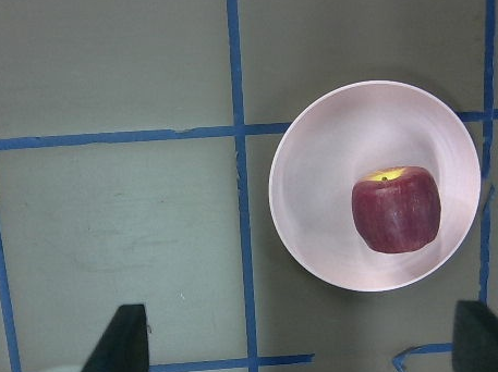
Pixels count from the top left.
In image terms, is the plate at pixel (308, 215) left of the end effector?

No.

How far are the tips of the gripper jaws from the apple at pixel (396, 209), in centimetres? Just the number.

27.9

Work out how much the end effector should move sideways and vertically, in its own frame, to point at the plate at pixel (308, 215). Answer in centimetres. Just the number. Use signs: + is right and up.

2.6, -5.3

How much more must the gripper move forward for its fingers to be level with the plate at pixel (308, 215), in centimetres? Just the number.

32.8

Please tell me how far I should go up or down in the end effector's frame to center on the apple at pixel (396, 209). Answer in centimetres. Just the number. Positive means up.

-3.0

